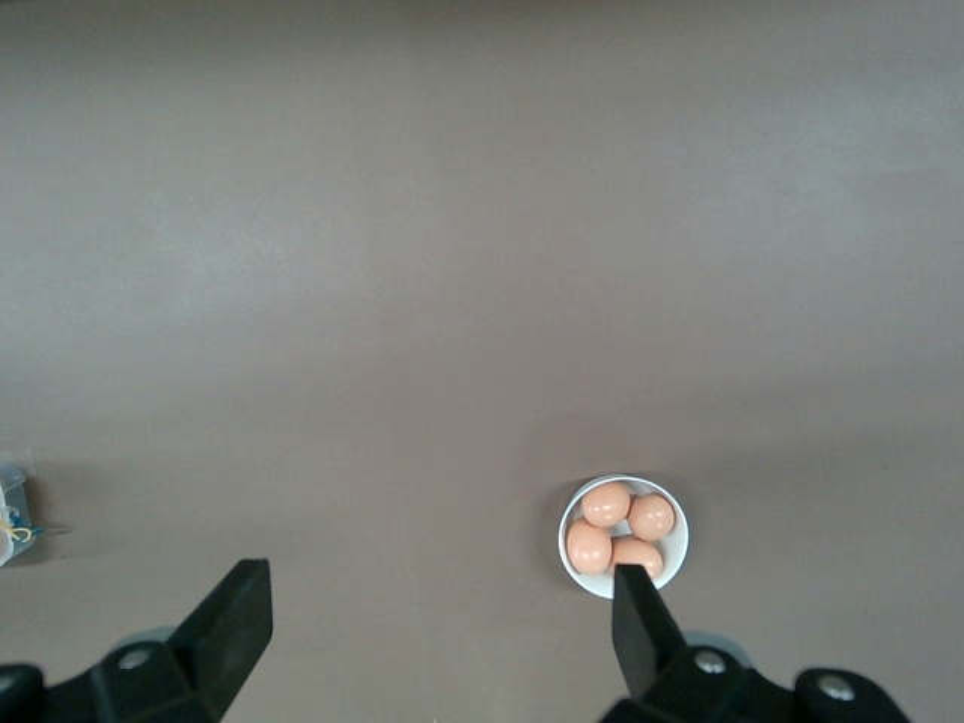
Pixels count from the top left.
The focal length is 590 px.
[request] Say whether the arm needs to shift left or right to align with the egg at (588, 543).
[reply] right
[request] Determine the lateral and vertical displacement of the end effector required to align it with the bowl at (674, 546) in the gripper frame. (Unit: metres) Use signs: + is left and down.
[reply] (-0.189, 0.152)
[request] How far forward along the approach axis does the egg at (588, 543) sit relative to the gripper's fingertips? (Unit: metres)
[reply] 0.352
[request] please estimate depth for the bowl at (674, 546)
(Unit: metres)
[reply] 0.540
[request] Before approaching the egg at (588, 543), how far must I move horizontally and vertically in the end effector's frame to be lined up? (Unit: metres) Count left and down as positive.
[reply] (-0.108, 0.146)
